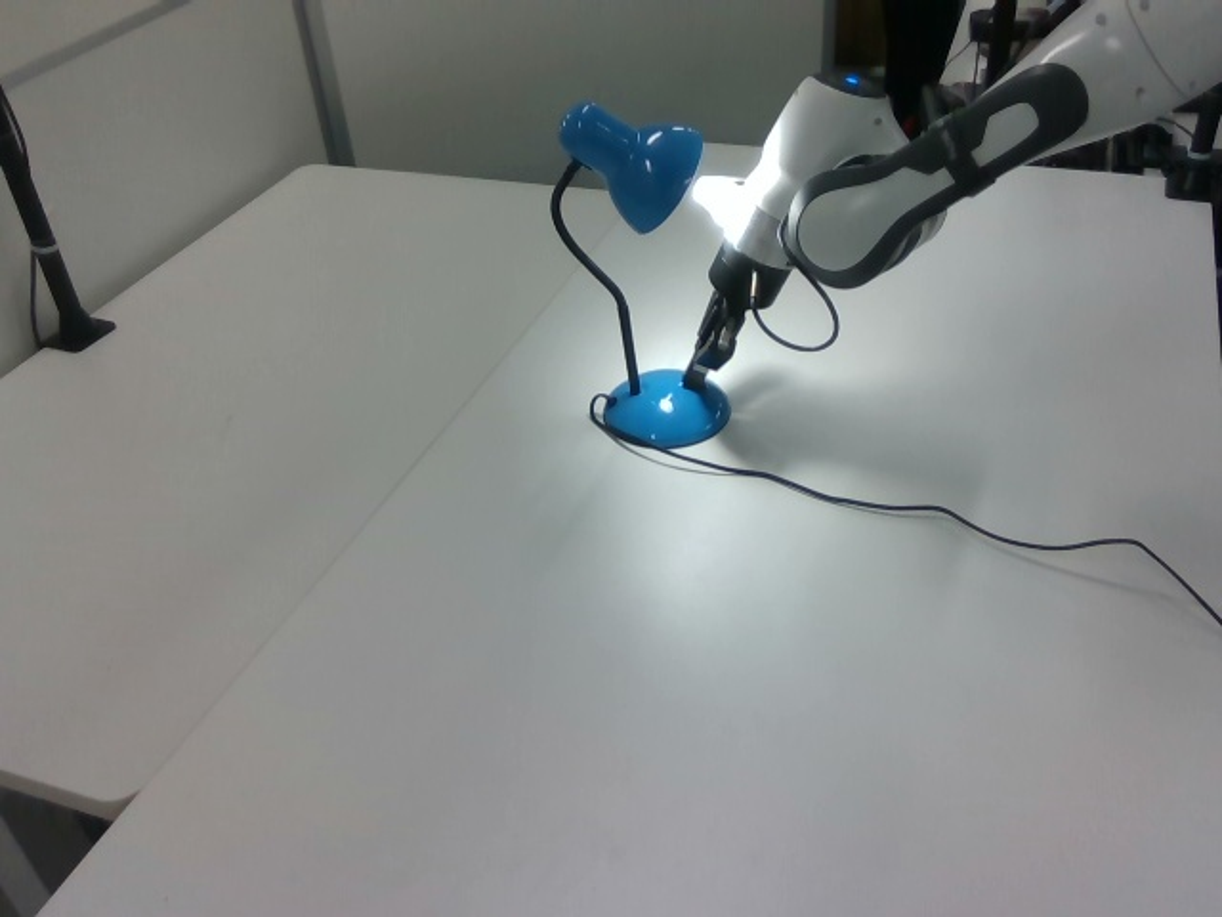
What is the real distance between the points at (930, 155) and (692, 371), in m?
0.39
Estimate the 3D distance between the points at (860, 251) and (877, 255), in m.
0.01
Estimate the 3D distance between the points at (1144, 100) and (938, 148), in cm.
15.2
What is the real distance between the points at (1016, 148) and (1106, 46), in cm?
9.3
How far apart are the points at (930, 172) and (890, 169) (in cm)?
3.3
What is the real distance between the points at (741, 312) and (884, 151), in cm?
21.1
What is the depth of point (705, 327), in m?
1.20
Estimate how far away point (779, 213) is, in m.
1.08
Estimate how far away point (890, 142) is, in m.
1.03
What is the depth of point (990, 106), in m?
0.89
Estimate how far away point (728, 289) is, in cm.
115.1
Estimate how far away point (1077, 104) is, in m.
0.87
